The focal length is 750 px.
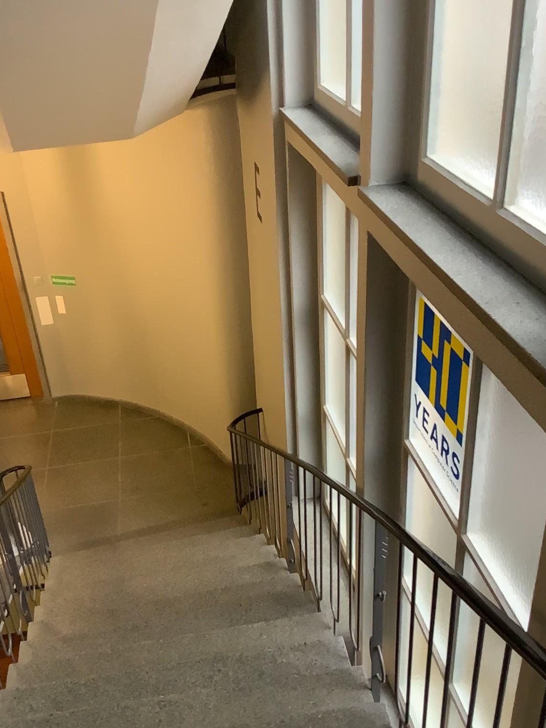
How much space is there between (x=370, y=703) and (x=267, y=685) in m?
0.49

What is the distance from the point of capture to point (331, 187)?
11.2ft

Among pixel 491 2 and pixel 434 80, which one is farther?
pixel 434 80

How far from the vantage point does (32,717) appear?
3076mm

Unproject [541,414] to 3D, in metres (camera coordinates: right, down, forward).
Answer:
(0.60, 0.11, 1.70)

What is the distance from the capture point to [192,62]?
13.0ft

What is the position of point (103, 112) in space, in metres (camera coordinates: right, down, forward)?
(-0.96, -1.42, 4.27)

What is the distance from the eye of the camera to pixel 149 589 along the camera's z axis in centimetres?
462

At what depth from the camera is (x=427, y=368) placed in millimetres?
2934

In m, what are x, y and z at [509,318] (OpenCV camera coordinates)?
(0.58, -0.11, 1.87)

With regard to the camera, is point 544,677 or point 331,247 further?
point 331,247

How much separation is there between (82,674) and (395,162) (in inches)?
104

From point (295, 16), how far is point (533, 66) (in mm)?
2554

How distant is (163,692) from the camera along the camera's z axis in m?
3.21

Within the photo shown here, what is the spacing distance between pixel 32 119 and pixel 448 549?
3.16 m

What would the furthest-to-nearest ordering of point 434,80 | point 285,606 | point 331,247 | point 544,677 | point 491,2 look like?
point 331,247, point 285,606, point 434,80, point 491,2, point 544,677

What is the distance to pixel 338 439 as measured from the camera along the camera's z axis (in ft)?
16.3

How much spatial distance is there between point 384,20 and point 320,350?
8.39 ft

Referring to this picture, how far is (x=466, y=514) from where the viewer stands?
2.88 metres

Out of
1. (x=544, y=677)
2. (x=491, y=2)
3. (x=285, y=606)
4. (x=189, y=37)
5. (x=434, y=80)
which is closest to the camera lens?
(x=544, y=677)

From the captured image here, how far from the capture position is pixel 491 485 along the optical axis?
264 cm

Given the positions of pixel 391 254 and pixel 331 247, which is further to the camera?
pixel 331 247

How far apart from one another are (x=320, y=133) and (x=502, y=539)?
2139 millimetres
